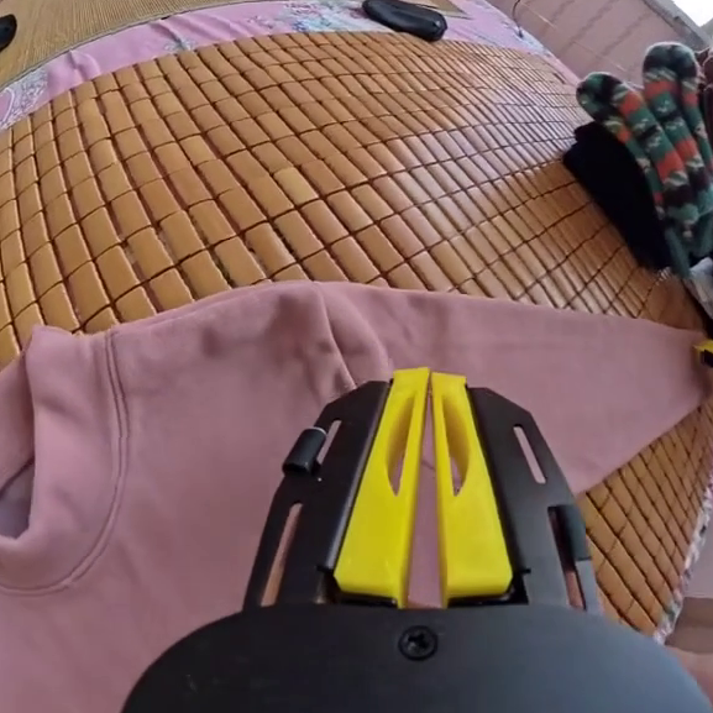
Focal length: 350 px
Compare the depth of pixel (476, 110) and pixel (342, 232). Which is farther?
Answer:
pixel (476, 110)
How far into the scene is pixel (531, 597), counting from the camera? Answer in cm. Just the number.
Answer:
5.0
Checking: how far is pixel (247, 507) from my camera right now? Answer in cm. Just the number.
Answer:
18.8
Let me know the depth of pixel (685, 419). Answer in cm. Just the number.
Answer:
33.9
what is distance of pixel (638, 283) to the camera
Answer in cm. Just the number.
Answer:
39.1
